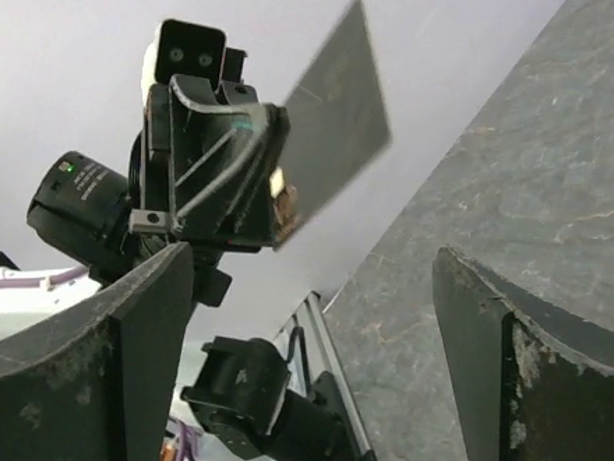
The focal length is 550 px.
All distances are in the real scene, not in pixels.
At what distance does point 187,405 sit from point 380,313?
23.4 cm

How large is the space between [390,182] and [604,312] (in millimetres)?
456

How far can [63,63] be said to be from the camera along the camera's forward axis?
27.50 inches

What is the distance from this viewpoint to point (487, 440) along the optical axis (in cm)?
10.4

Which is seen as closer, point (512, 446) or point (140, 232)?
point (512, 446)

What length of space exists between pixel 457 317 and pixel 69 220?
285mm

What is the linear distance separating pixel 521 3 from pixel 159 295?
2.602ft

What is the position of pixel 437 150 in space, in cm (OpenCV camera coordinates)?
(19.1, -11.8, 79.1)

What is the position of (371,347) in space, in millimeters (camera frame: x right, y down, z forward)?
(71, 126, 602)

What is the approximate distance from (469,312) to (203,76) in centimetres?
27.6

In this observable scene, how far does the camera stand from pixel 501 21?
0.75 metres

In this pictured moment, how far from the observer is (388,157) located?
0.79m

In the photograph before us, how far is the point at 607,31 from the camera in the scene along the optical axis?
56.2 centimetres

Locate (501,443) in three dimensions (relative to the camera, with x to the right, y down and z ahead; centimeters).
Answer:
(3.4, 3.7, 9.6)

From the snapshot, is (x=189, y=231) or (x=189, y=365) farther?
(x=189, y=365)

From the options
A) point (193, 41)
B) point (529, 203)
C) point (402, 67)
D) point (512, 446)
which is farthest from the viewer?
point (402, 67)

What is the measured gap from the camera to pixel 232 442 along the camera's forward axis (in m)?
0.50

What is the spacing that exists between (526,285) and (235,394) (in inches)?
10.25

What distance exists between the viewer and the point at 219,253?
1.119 feet

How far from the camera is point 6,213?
2.447 feet

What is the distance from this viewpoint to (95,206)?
33.9 cm

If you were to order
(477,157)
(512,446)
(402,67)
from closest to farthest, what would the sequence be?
1. (512,446)
2. (477,157)
3. (402,67)

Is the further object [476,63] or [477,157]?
[476,63]
